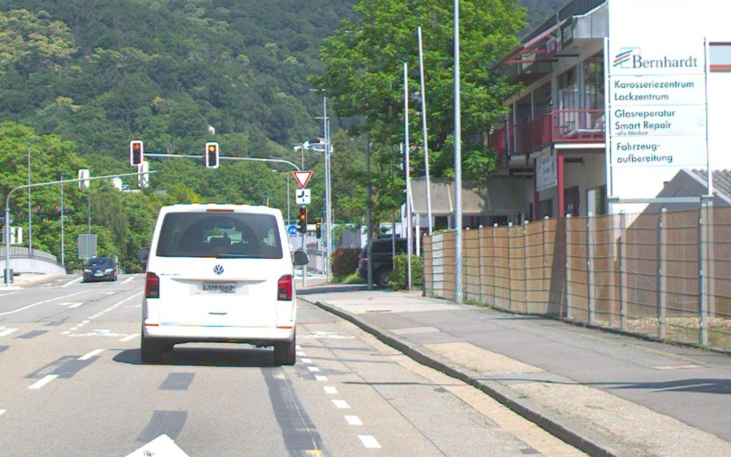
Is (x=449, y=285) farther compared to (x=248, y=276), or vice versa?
(x=449, y=285)

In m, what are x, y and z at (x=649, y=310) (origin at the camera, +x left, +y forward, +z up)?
(-3.90, 30.68, -1.12)

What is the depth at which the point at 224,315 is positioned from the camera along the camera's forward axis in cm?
2611

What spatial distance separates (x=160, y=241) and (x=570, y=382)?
17.7ft

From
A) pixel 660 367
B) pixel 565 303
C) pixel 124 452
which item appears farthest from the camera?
pixel 565 303

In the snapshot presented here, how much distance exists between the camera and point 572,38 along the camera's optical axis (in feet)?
229

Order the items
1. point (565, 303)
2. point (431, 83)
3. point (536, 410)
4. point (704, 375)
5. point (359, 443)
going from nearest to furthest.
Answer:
point (359, 443)
point (536, 410)
point (704, 375)
point (565, 303)
point (431, 83)

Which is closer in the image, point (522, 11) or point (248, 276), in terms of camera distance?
point (248, 276)

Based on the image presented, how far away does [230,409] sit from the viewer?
21.5 metres

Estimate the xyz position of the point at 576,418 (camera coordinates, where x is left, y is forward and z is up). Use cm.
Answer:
(-183, 1936, -163)

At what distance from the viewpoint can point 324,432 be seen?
18943 mm

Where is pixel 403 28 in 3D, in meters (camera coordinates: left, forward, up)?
(-1.23, 72.16, 6.44)

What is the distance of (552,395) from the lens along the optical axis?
71.7 feet

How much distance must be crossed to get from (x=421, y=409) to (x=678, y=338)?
757 cm

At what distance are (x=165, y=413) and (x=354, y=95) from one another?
176 feet

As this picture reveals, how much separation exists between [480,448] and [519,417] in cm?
298

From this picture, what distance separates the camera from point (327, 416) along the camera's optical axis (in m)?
20.7

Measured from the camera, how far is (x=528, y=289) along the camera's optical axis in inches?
1711

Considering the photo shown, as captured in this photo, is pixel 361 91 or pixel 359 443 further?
pixel 361 91

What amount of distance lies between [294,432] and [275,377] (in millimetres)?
8432

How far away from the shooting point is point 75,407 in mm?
21160

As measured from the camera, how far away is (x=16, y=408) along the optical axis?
68.6 ft

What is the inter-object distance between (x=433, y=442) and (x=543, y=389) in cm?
465
